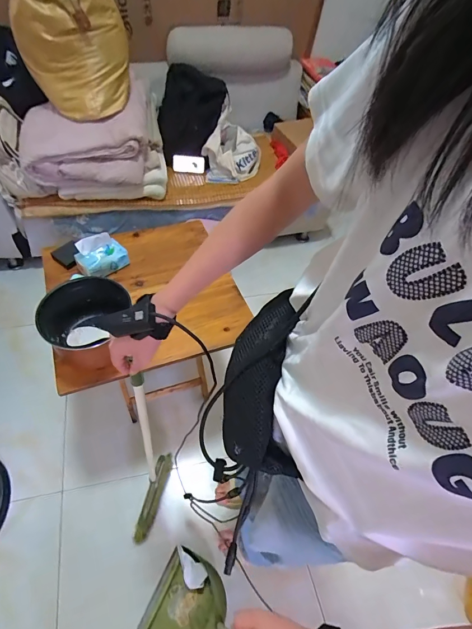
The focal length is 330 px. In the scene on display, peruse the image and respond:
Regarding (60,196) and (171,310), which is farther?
(60,196)

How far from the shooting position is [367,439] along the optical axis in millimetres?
270

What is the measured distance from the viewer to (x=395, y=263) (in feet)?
0.716

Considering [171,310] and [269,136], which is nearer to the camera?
[171,310]

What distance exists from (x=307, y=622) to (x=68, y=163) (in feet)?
6.441

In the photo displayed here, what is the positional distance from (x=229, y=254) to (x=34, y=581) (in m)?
1.281

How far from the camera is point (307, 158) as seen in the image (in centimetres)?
33.0

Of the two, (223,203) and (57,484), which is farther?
(223,203)

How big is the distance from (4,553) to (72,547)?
230mm

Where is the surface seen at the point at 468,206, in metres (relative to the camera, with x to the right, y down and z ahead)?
(0.115, -0.053, 0.179)

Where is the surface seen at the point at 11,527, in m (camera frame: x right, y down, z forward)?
(-0.782, 0.745, 1.063)

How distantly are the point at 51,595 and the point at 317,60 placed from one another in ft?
9.603

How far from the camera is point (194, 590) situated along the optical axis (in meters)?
0.999

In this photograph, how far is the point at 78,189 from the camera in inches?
62.60

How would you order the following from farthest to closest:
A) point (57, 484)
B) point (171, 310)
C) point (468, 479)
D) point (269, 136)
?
1. point (269, 136)
2. point (57, 484)
3. point (171, 310)
4. point (468, 479)

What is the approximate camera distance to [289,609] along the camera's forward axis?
1.009 metres

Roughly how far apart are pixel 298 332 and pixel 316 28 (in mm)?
2405

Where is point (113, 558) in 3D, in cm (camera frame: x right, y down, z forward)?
(-42.3, 84.2, 107.5)

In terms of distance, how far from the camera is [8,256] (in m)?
1.777

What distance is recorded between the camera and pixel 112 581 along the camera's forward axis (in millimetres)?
1038

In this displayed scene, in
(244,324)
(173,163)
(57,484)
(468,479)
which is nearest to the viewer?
(468,479)

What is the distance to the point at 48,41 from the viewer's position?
4.388ft

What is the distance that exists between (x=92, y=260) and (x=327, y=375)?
0.954 meters
